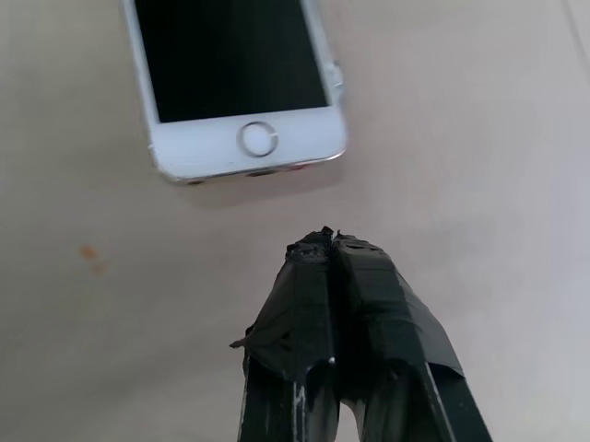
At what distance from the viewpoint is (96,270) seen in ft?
0.33

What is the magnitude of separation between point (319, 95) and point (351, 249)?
2.44 inches

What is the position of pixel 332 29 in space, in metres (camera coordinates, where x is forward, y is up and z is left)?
(0.133, 0.070, -0.015)

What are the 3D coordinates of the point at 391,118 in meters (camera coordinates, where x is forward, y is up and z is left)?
(0.138, 0.039, -0.038)

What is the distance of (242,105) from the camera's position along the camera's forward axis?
11.1 cm

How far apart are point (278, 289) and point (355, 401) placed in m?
0.03

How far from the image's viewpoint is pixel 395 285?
2.73 inches

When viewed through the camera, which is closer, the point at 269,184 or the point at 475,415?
the point at 475,415

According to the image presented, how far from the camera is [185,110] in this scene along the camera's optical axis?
0.10m

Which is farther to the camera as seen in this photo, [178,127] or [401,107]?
[401,107]

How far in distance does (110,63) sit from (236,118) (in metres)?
0.04

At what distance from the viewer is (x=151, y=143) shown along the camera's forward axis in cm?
9.9

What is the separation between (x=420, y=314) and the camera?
0.213 ft

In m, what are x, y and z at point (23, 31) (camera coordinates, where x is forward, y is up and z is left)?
(0.103, 0.054, 0.077)

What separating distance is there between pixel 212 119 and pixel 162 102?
14mm

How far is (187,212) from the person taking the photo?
0.353 feet

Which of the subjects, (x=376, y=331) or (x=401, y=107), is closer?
(x=376, y=331)

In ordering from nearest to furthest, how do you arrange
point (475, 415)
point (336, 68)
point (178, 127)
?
point (475, 415), point (178, 127), point (336, 68)

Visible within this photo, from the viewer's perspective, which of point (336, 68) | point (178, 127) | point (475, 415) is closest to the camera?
point (475, 415)

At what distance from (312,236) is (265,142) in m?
0.04

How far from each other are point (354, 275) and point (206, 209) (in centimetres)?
5.7

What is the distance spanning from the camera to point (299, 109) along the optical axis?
0.12m

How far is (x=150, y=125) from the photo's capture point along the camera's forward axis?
0.327 ft
